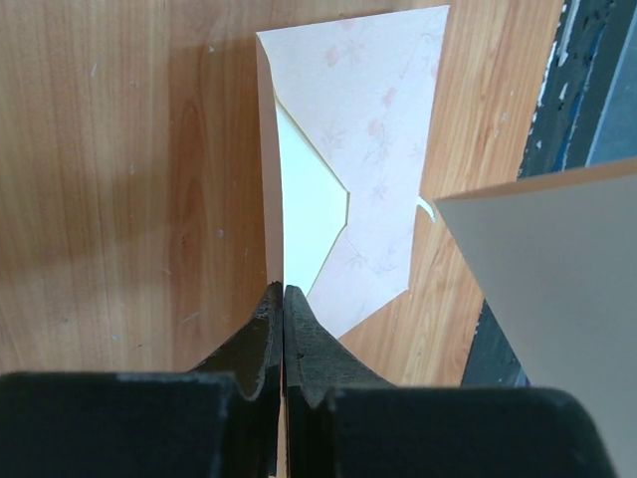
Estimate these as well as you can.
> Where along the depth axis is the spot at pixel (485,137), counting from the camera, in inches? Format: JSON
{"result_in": 11.2}
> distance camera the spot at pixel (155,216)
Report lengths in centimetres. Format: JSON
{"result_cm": 15.3}
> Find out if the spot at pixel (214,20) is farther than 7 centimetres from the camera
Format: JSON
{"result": true}
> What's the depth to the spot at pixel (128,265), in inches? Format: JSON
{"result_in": 6.0}
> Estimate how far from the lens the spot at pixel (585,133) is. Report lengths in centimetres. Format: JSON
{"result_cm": 38.7}
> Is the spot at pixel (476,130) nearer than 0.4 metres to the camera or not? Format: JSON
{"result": true}
